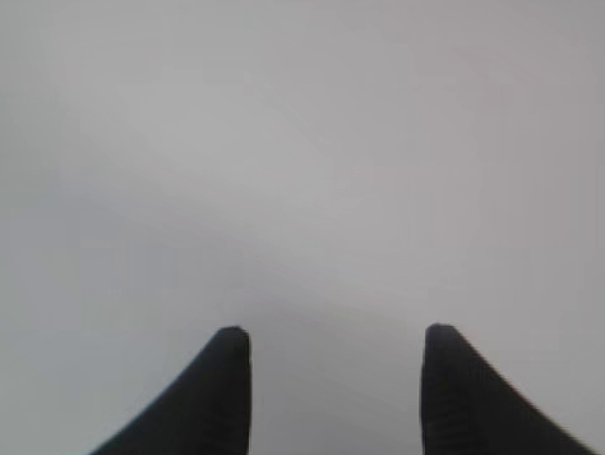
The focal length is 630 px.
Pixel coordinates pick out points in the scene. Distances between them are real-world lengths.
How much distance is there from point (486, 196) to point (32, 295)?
0.657 feet

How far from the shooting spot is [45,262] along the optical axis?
262mm

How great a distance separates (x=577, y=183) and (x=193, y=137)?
0.178m

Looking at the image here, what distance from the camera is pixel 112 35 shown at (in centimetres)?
26.0

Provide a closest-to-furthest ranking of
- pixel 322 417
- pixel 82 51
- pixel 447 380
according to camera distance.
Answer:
pixel 447 380, pixel 82 51, pixel 322 417

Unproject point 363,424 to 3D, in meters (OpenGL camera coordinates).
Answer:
(0.027, -0.088, -0.284)

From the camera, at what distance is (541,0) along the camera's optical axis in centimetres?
28.4

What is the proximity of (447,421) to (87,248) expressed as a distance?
199mm

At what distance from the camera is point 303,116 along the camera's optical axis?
0.273 meters

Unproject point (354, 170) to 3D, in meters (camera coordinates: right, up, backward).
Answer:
(0.023, 0.025, -0.277)

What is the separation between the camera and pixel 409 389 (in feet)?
0.937

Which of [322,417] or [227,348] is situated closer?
[227,348]

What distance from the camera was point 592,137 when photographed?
29.1cm

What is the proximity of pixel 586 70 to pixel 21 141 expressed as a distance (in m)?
0.251

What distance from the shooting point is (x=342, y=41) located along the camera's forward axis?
273 mm

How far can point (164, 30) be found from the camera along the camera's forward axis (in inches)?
10.35

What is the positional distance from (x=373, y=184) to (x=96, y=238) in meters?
0.120

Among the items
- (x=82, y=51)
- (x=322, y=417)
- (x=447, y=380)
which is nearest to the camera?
(x=447, y=380)

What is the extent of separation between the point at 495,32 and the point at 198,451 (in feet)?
0.833

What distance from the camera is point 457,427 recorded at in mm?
94

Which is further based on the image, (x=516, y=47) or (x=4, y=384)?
(x=516, y=47)

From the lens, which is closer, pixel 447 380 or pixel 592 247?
pixel 447 380

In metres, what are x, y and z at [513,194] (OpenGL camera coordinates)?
(0.098, 0.015, -0.288)
